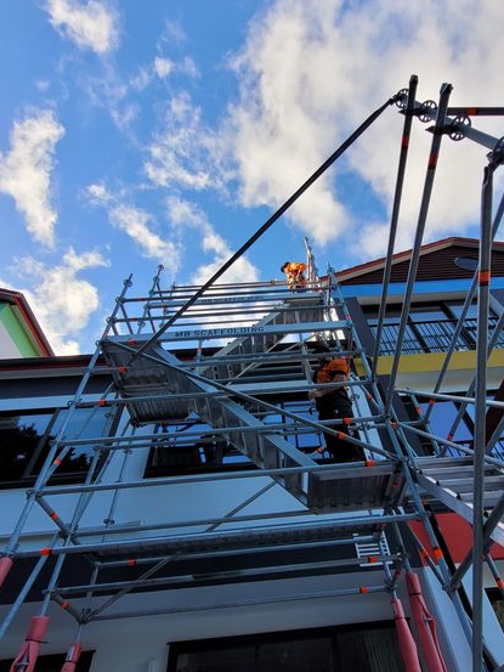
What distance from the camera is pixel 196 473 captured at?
6428 millimetres

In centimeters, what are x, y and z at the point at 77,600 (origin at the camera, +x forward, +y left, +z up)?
(491, 205, -313)

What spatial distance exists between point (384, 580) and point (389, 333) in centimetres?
630

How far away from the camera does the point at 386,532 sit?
4.69 m

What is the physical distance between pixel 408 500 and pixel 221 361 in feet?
9.63

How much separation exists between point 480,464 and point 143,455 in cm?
575

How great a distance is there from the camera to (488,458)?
3064mm

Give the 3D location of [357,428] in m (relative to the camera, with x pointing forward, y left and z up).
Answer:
(4.85, -1.27, -1.11)

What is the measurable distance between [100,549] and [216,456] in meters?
2.80

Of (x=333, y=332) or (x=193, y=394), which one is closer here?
(x=193, y=394)

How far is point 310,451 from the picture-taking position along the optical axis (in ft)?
21.4

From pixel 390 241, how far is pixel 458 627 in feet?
14.2

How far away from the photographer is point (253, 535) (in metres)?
3.89

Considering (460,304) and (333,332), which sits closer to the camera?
(333,332)

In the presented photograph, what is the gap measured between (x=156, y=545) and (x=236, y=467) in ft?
9.17

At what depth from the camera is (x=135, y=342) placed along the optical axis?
5.81 meters

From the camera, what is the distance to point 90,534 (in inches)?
161

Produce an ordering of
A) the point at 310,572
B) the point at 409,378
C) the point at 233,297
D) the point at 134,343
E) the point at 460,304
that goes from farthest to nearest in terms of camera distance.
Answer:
1. the point at 460,304
2. the point at 409,378
3. the point at 233,297
4. the point at 134,343
5. the point at 310,572

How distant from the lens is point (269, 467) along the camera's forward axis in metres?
4.53

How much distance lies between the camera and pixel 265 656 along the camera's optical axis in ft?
17.1

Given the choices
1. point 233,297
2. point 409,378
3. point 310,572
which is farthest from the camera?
point 409,378

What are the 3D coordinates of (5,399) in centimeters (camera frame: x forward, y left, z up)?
(828, 459, -123)

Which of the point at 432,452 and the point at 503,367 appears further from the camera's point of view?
the point at 503,367
